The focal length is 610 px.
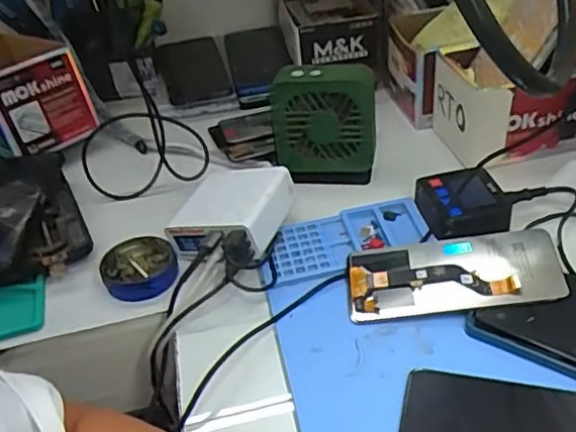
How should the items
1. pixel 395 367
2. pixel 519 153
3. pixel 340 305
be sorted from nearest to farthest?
pixel 395 367
pixel 340 305
pixel 519 153

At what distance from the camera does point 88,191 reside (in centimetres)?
63.1

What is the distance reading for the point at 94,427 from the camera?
0.344m

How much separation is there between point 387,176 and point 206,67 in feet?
0.894

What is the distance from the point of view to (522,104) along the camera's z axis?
1.854 ft

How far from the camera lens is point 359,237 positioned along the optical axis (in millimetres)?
529

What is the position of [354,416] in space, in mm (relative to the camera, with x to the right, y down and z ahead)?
(44, 132, 396)

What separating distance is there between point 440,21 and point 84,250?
17.52 inches

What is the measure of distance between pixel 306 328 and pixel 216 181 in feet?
0.598

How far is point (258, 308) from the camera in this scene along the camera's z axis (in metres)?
0.491

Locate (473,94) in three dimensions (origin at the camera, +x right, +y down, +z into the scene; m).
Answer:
(0.174, -0.114, 0.569)

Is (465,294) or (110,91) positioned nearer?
(465,294)

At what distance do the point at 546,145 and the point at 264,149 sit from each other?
287mm

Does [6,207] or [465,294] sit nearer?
[465,294]

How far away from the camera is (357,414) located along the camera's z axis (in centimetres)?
39.7

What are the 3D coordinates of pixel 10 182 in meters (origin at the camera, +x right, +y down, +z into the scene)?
(-0.390, -0.047, 0.909)

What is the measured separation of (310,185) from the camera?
0.610m

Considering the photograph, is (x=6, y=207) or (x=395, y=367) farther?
(x=6, y=207)

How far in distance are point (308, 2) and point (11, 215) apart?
0.540 metres

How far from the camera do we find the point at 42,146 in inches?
26.33

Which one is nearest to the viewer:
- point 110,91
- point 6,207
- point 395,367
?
point 395,367

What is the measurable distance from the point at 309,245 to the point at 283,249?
0.023 meters

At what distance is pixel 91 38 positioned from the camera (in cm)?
75.6
